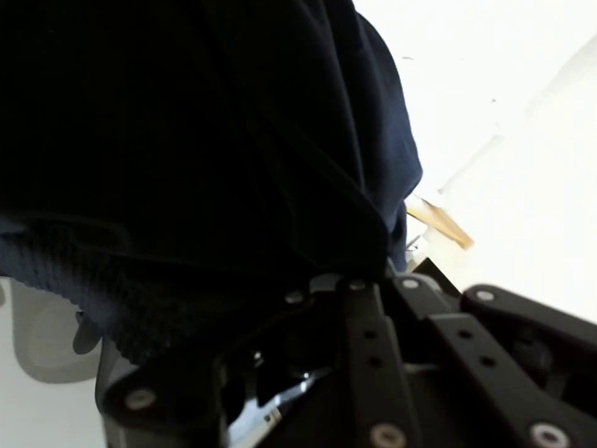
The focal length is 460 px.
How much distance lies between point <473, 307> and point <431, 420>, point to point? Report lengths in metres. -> Estimated: 0.046 m.
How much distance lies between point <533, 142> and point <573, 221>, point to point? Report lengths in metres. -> Estimated: 0.413 m.
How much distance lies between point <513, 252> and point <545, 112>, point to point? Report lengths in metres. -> Estimated: 0.679 m.
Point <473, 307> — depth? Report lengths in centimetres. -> Approximately 12.2 cm.
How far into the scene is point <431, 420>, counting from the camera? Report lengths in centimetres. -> It's 8.3 cm away.
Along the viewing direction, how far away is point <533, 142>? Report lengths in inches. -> 87.5 in from the camera.
